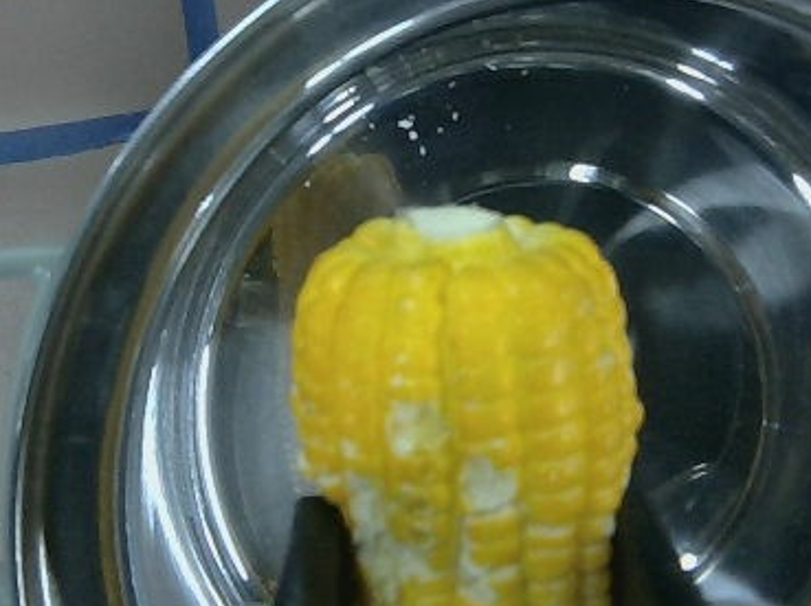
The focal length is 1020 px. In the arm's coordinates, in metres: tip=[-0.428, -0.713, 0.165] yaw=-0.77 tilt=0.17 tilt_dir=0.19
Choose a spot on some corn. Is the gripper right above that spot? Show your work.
Corn: at (462, 429)
Spot straight below the gripper: (469, 558)
Error right in the image ≈ -0.003 m
Error up in the image ≈ 0.023 m
Image right, in the arm's axes = (cos(yaw), sin(yaw)) = (cos(-0.77), sin(-0.77)) = (0.718, -0.696)
Image up, in the arm's axes = (-sin(yaw), cos(yaw)) = (0.696, 0.718)
Move = error right · image right + error up · image up = -0.003 · (0.718, -0.696) + 0.023 · (0.696, 0.718) = (0.014, 0.019) m
Goal = tip + move = (-0.428, -0.713) + (0.014, 0.019) = (-0.414, -0.694) m
Distance to move = √(0.014² + 0.019²) = 0.024 m
Lined up (within 0.02 m)? 0.024 ≥ 0.02, so no
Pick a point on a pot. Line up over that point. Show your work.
Pot: at (97, 367)
Spot straight below the gripper: (469, 558)
Error right in the image ≈ -0.064 m
Error up in the image ≈ 0.026 m
Image right, in the arm's axes = (cos(yaw), sin(yaw)) = (cos(-0.77), sin(-0.77)) = (0.718, -0.696)
Image up, in the arm's axes = (-sin(yaw), cos(yaw)) = (0.696, 0.718)
Move = error right · image right + error up · image up = -0.064 · (0.718, -0.696) + 0.026 · (0.696, 0.718) = (-0.028, 0.063) m
Goal = tip + move = (-0.428, -0.713) + (-0.028, 0.063) = (-0.456, -0.650) m
Distance to move = √((-0.028)² + 0.063²) = 0.069 m
Lined up before moving (within 0.02 m)? 0.069 ≥ 0.02, so no
